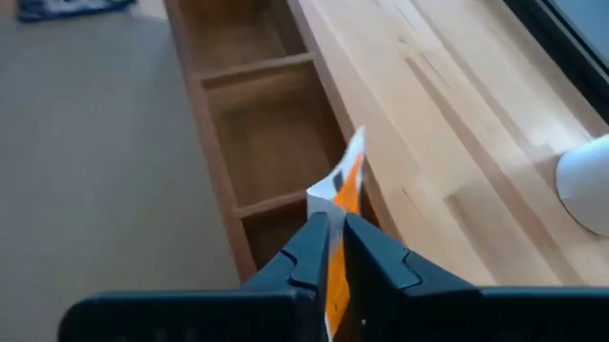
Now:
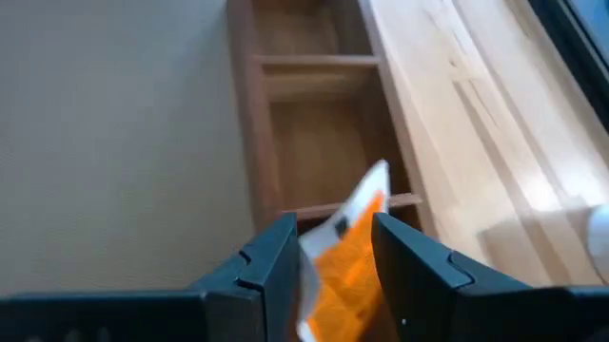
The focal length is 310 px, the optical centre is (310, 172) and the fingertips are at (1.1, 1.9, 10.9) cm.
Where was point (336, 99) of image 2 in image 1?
[283, 97]
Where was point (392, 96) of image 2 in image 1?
[329, 86]
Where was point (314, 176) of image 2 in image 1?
[274, 170]
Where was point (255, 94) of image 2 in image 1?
[197, 110]
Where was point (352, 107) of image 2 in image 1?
[302, 101]
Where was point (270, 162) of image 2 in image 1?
[218, 168]
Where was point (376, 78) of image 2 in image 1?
[314, 73]
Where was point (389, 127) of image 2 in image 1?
[331, 116]
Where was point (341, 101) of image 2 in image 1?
[289, 98]
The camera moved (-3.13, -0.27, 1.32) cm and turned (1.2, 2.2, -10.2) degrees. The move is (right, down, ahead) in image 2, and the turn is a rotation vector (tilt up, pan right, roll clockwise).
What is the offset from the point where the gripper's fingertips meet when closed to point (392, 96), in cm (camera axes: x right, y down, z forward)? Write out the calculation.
In image 1: (329, 86)
Lens distortion: small
Without the rotation = (329, 86) rotated by (-1.2, -2.2, 10.2) degrees = (331, 97)
Disparity in x = 331 - 392 = -61 px
Pixels from centre = 331 - 310 = 21 px
Depth = (focal length * move right - pixels from centre * move ahead) / disparity = (310 * (-3.13) - 21 * 1.32) / (-61) = (-970.3 - 27.72) / (-61) = -998.02 / (-61) = 16.4 cm
Right of the camera = (x - centre x) * depth / focal length = (392 - 310) * 16.4 / 310 = 4.3 cm
Down from the camera = (y - centre y) * depth / focal length = (96 - 172) * 16.4 / 310 = -4.0 cm
From the fingertips = (right, down, depth) - fingertips = (4.3, -4.0, 16.4) - (1.1, 1.9, 10.9) = (3.2, -5.9, 5.5) cm
Would closing now pinch that exact spot? no
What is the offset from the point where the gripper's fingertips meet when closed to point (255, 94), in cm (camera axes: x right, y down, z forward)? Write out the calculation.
In image 1: (197, 110)
Lens distortion: small
Without the rotation = (197, 110) rotated by (-1.2, -2.2, 10.2) degrees = (196, 96)
Disparity in x = 196 - 255 = -59 px
Pixels from centre = 196 - 310 = -114 px
Depth = (focal length * move right - pixels from centre * move ahead) / disparity = (310 * (-3.13) - (-114) * 1.32) / (-59) = (-970.3 - (-150.48)) / (-59) = -819.82 / (-59) = 13.9 cm
Right of the camera = (x - centre x) * depth / focal length = (255 - 310) * 13.9 / 310 = -2.5 cm
Down from the camera = (y - centre y) * depth / focal length = (94 - 172) * 13.9 / 310 = -3.5 cm
From the fingertips = (right, down, depth) - fingertips = (-2.5, -3.5, 13.9) - (1.1, 1.9, 10.9) = (-3.6, -5.4, 3.0) cm
Would closing now pinch that exact spot? no
